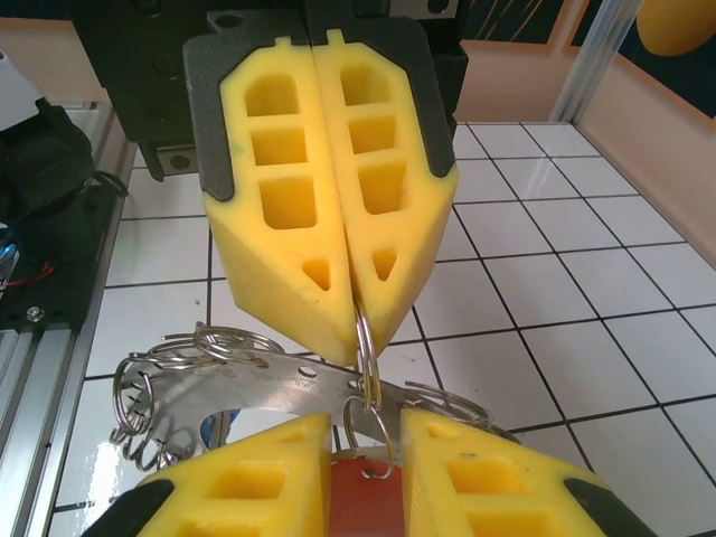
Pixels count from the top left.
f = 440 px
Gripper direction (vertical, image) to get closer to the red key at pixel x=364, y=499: down.
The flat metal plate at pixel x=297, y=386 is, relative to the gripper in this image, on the left.
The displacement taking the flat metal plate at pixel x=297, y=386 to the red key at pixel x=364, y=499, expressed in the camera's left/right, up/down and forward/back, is 0.02 m right, 0.03 m down and 0.00 m back.
